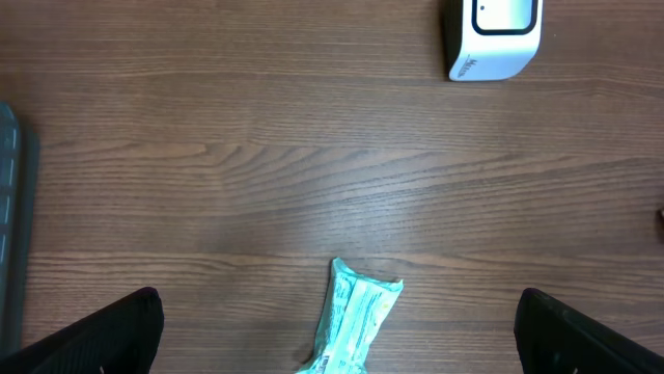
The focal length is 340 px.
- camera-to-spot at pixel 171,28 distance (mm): 404
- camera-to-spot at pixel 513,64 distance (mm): 384
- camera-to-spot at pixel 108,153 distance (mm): 376
